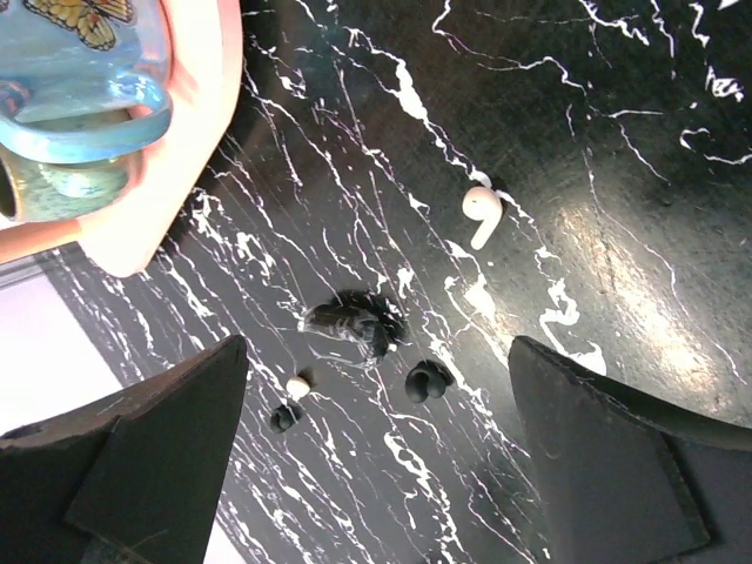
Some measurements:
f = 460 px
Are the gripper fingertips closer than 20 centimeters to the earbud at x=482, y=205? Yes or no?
Yes.

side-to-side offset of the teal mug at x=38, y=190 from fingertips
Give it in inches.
Left 8.4 inches.

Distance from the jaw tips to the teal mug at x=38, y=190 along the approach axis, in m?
0.150 meters.

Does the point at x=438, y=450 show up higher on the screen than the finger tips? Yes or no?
No.

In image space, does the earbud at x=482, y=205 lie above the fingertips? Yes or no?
Yes.

